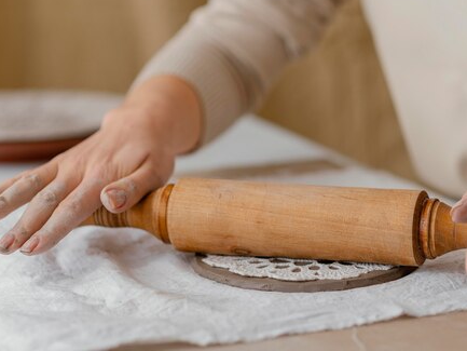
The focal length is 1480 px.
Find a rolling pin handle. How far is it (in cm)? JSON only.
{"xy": [139, 215], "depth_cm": 120.0}
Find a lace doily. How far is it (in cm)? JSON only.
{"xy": [291, 268], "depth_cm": 112.8}
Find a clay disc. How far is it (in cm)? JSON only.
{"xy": [294, 284], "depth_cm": 109.3}
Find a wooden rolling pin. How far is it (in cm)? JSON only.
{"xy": [294, 220], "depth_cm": 112.6}
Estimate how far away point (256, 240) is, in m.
1.137
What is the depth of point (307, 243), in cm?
112.3
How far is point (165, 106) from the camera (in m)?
1.396
